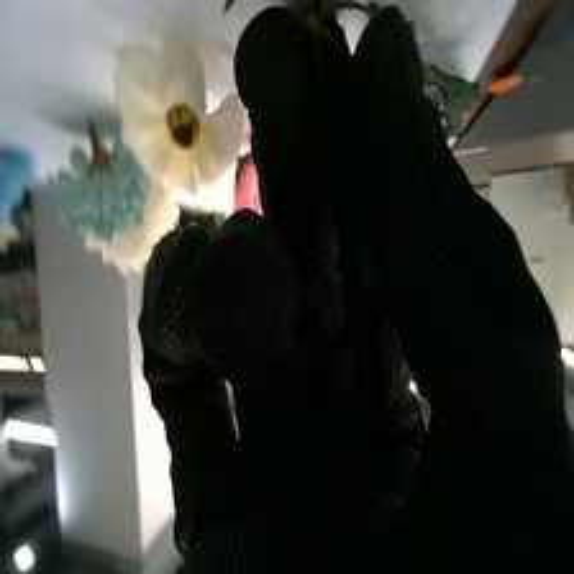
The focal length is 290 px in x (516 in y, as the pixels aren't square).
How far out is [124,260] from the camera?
0.695 ft

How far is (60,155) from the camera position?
0.577 ft

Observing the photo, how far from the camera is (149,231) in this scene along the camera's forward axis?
0.205 meters

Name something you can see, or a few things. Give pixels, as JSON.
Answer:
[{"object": "pale pillar", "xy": [90, 372]}]

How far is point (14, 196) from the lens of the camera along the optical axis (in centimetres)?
17.3

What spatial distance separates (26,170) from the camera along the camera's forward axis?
6.98 inches
